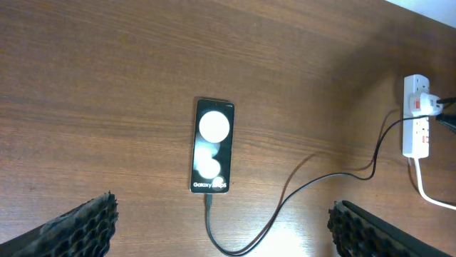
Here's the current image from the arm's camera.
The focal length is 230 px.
### Does the phone at (214, 117) appear on the right-hand side relative to the gripper?
No.

### How far ahead of the fingertips is the phone at (214, 117), measured along the gripper's pointing direction? A rough figure will do.
Looking down the gripper's axis, the fingertips are behind the phone at (214, 117) by 32 centimeters.

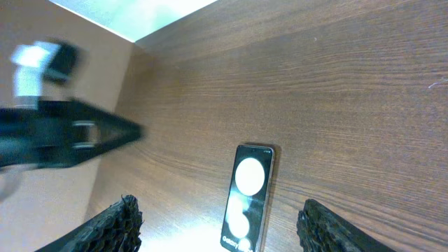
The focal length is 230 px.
### Does the phone at (243, 223) appear on the right-hand side relative to the gripper?
Yes.

### How far ahead of the fingertips is the phone at (243, 223), measured along the gripper's pointing direction? A rough figure will do.
Looking down the gripper's axis, the fingertips are behind the phone at (243, 223) by 17 centimeters.

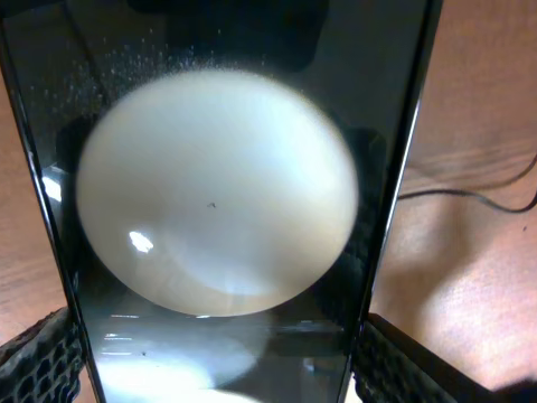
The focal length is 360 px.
### Does the phone at (84, 49) appear on the right-hand side relative to the gripper?
No.

